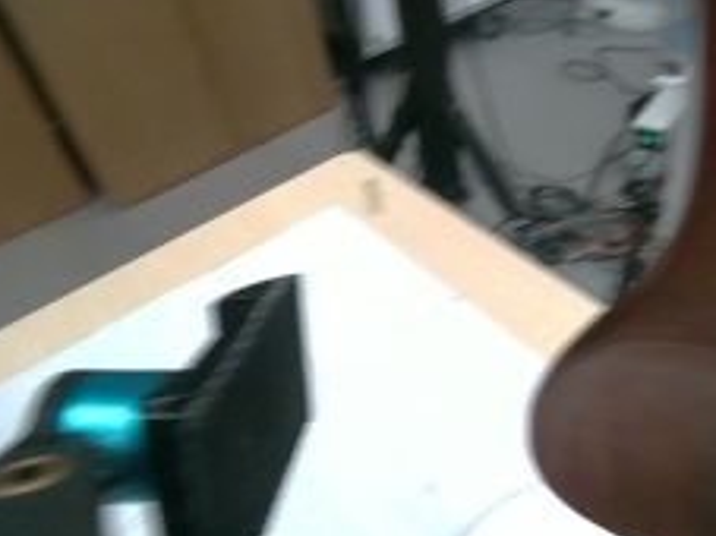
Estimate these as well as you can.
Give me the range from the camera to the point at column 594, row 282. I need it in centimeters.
142.2 centimeters, roughly.
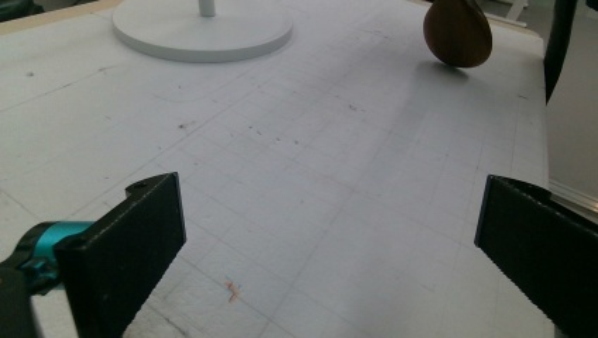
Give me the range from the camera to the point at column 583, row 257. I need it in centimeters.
6.3 centimeters, roughly.
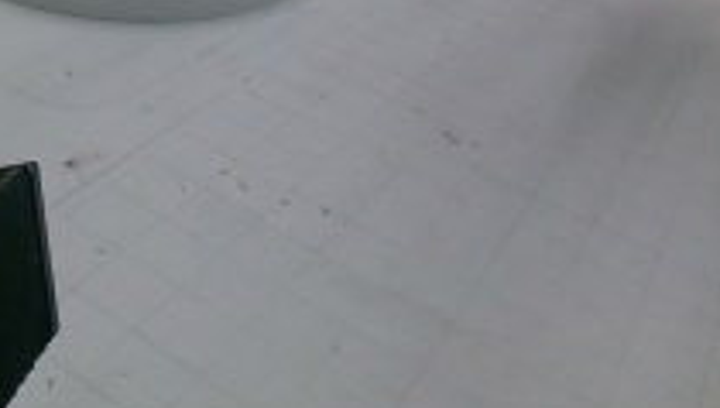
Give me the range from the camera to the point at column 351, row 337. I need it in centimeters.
21.8 centimeters, roughly.
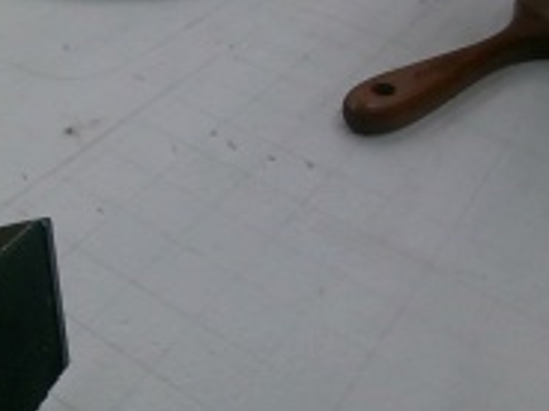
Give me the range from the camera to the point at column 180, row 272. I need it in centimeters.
19.9 centimeters, roughly.
